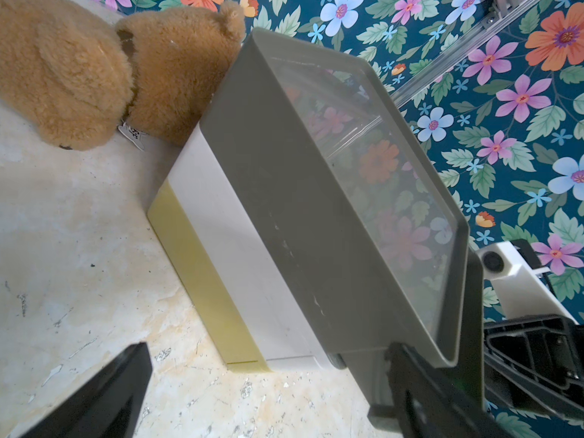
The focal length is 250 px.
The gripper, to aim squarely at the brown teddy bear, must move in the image up.
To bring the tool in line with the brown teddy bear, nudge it left.
